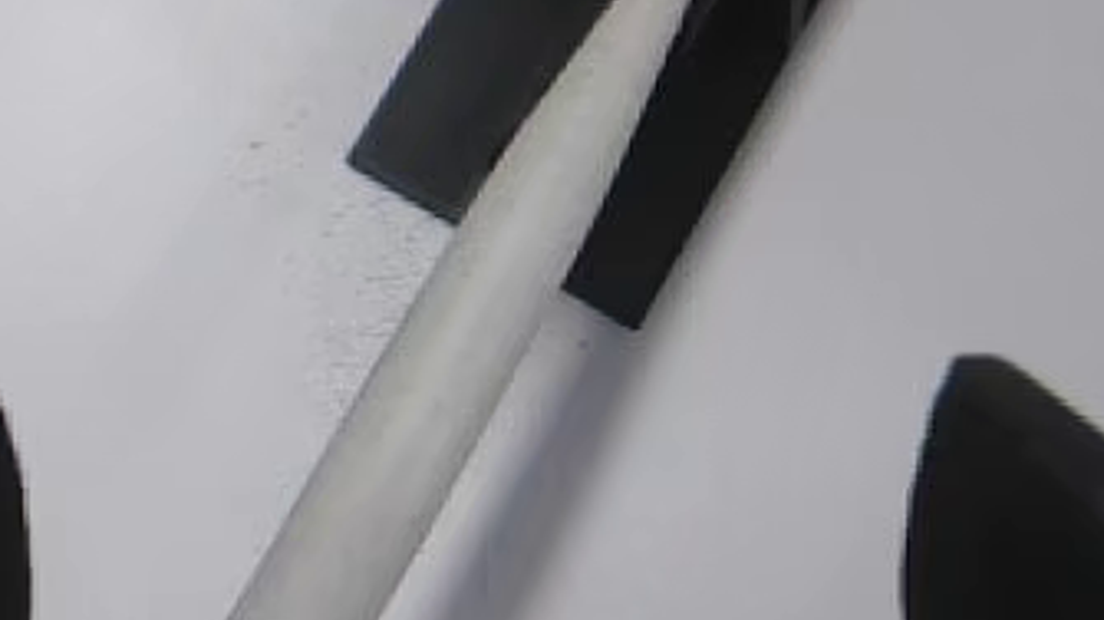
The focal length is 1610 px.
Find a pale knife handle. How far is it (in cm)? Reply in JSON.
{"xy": [324, 585], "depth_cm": 22.4}
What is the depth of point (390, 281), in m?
0.378
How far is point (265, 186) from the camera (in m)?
0.379
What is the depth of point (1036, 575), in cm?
10.0
